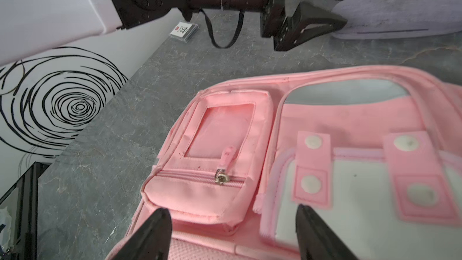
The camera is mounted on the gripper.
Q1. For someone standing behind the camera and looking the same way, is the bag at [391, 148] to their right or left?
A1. Right

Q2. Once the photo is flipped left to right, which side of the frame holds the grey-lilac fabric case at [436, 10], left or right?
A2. Left

